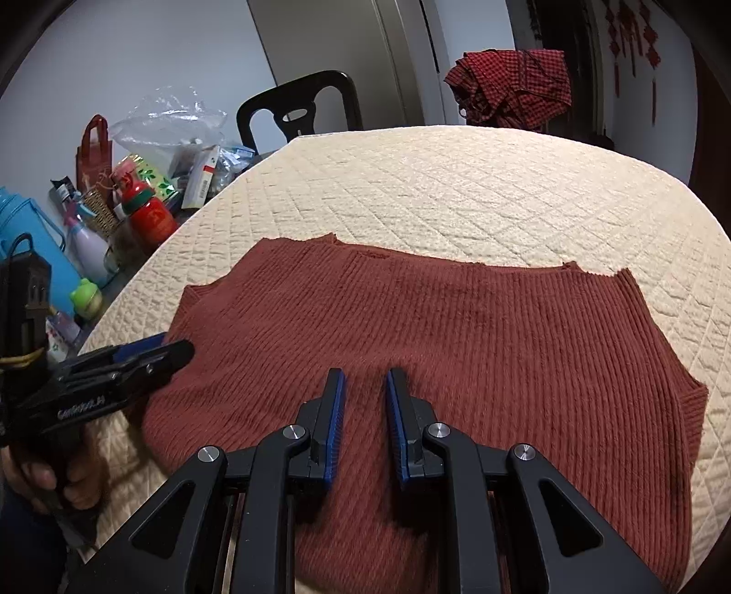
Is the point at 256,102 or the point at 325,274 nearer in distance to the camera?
the point at 325,274

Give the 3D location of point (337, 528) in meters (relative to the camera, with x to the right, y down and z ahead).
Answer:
(-0.009, 0.082, 0.083)

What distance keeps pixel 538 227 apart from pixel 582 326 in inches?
4.44

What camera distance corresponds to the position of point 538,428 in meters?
0.09

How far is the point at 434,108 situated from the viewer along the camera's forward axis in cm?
94.2

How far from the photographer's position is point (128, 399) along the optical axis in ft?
0.41

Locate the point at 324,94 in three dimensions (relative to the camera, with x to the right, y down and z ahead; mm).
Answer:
(-115, -669, 681)

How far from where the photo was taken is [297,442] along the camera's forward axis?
2.91 inches

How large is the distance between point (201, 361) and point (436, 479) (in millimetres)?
154

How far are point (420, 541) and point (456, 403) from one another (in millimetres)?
61

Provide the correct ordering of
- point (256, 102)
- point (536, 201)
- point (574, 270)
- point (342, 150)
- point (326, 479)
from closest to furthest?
point (326, 479) < point (574, 270) < point (536, 201) < point (342, 150) < point (256, 102)

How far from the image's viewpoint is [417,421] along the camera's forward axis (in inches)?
3.33

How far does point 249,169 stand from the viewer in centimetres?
51.2

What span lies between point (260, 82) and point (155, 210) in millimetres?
948

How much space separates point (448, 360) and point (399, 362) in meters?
0.02

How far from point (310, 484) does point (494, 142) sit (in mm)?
468

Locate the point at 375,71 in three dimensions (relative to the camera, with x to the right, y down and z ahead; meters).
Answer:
(0.052, -0.879, 0.761)

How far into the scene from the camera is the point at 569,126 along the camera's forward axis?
640mm

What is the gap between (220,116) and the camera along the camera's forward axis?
1.326ft

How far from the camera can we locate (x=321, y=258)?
207 mm

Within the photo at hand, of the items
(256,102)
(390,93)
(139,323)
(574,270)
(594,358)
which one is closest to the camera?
(594,358)

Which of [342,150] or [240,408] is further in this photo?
[342,150]

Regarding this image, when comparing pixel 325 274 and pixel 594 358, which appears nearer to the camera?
pixel 594 358
